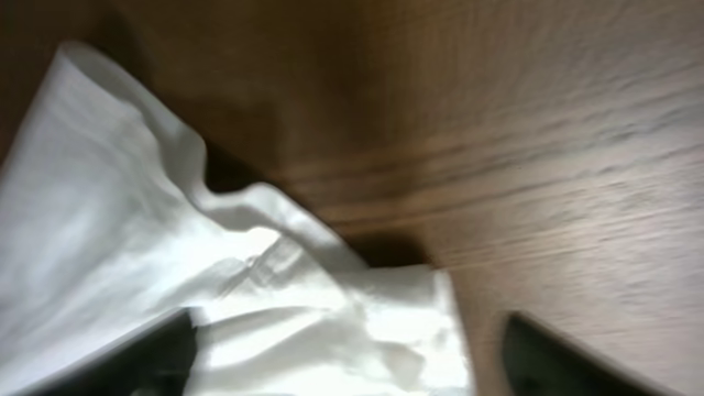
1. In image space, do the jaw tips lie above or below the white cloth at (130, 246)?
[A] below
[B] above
[A]
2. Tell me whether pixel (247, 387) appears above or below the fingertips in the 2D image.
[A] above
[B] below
[B]
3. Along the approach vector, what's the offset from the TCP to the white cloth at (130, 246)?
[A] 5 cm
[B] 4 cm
[A]
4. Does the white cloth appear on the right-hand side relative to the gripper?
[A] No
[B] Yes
[A]
